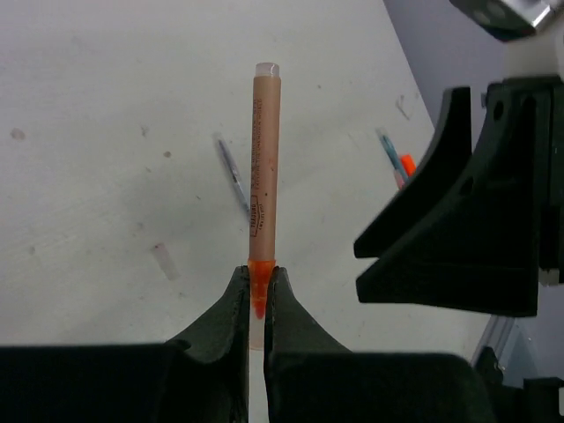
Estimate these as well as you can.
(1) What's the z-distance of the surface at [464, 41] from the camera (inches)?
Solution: Depth: 24.3in.
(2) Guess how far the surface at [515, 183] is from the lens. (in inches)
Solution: Its depth is about 5.6in.
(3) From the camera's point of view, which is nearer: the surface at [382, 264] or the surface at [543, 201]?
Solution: The surface at [543, 201] is closest.
